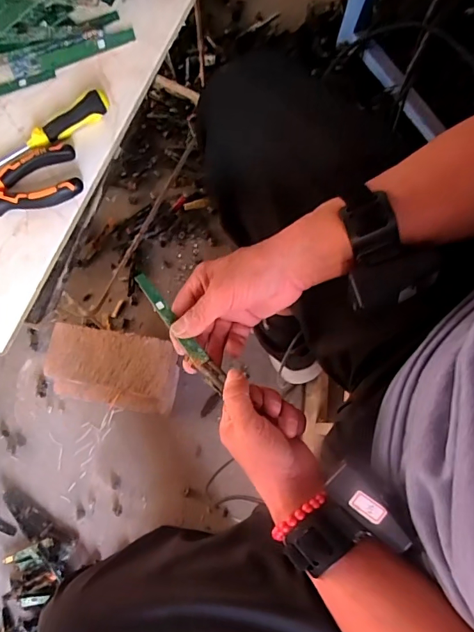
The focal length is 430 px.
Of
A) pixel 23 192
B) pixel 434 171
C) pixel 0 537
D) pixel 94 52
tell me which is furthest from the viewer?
pixel 0 537

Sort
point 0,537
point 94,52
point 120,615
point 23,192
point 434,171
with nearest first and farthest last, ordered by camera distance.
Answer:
1. point 120,615
2. point 434,171
3. point 23,192
4. point 94,52
5. point 0,537

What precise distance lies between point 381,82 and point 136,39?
476 millimetres

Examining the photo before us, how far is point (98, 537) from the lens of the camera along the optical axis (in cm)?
70.8

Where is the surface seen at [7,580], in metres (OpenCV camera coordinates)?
(-0.407, 0.469, 0.670)

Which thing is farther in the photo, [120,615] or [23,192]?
[23,192]

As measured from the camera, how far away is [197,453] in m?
0.760

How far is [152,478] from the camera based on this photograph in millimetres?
750

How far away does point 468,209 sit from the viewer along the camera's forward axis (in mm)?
359

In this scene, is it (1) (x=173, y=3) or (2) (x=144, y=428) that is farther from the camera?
(2) (x=144, y=428)

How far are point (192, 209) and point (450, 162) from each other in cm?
59.4

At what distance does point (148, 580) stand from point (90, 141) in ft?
1.320

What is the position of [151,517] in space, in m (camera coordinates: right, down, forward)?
(-0.154, 0.366, 0.726)

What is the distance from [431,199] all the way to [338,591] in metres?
0.296

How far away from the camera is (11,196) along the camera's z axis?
39.6cm

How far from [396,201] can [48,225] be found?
30.1cm

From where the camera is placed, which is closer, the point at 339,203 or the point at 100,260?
the point at 339,203

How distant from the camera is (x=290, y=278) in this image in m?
0.386

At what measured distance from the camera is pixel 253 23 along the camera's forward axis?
3.043ft

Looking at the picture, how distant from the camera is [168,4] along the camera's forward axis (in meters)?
0.470

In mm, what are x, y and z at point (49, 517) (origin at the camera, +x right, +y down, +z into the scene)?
(-343, 368, 716)

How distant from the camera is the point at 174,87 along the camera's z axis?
30.28 inches

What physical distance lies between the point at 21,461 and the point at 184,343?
55.0 centimetres
